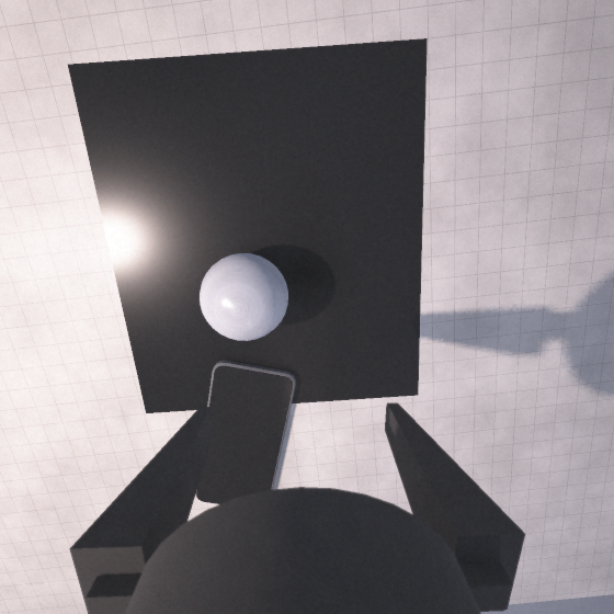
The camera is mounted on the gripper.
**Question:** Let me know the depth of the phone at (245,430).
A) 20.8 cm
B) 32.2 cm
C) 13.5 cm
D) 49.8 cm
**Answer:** B

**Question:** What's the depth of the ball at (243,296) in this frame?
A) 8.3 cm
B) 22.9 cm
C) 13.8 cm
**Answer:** B

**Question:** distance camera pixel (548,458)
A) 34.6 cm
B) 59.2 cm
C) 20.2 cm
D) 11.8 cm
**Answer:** A

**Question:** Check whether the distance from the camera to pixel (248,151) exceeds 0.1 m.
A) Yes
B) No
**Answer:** A

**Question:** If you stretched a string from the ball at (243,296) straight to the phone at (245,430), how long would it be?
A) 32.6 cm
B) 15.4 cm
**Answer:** B

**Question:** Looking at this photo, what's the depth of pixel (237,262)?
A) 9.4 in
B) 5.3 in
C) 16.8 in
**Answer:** A

